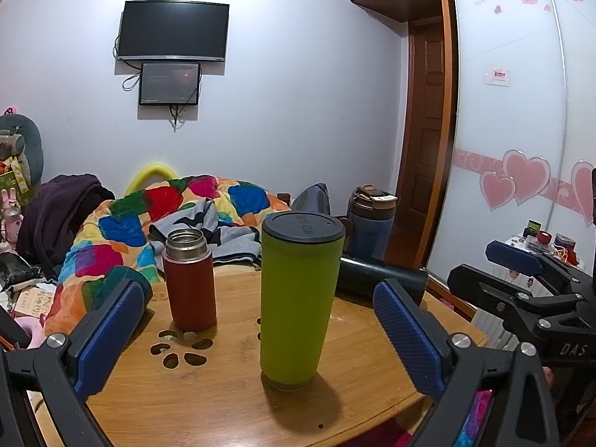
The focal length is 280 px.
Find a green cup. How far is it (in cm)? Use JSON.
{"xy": [300, 243], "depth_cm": 18.6}
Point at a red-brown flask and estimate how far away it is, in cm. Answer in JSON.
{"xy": [187, 256], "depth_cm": 29.9}
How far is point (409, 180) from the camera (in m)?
2.35
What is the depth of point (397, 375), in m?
0.25
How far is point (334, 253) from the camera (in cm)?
19.4
